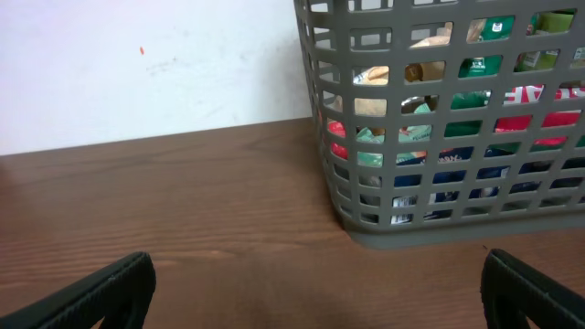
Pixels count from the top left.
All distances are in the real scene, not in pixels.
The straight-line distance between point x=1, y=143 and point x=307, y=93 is 63.3 centimeters.
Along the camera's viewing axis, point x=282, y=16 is 52.5 centimeters out.
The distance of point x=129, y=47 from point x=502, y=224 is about 62.2 centimeters.
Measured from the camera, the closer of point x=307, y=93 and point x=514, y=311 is point x=514, y=311.
